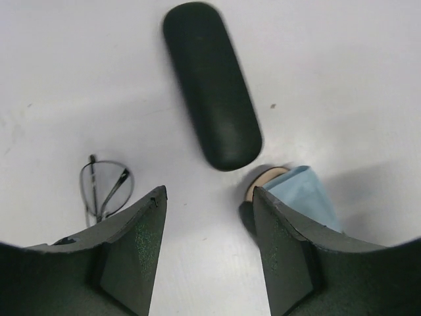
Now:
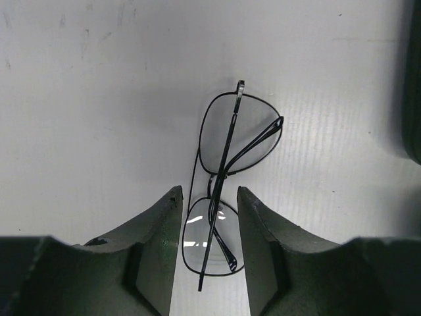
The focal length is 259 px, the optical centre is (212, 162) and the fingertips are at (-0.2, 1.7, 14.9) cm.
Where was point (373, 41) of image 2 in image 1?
[170, 108]
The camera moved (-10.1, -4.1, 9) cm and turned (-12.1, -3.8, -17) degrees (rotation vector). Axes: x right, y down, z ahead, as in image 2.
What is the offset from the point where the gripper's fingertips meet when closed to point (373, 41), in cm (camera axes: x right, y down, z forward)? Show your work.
Same point in image 1: (170, 108)
Lens distortion: small
Without the rotation = (170, 108) rotated by (12.1, 3.8, 17) degrees = (212, 40)
Shift in x = 212 − 373 = -161 px
Pixels from centre = 212 − 212 = 0 px
Depth = (focal length × move right − pixels from centre × move ahead) ÷ shift = (259 × (-10.1) − 0 × 9) ÷ (-161) = (-2615.9 − 0) ÷ (-161) = -2615.9 ÷ (-161) = 16.2 cm
Right of the camera ≈ 10.2 cm
Down from the camera ≈ -7.7 cm
From the fingertips = (right, down, depth) − fingertips = (10.2, -7.7, 16.2) − (-0.2, 1.7, 14.9) = (10.4, -9.4, 1.3) cm
Would closing now pinch that exact spot? no
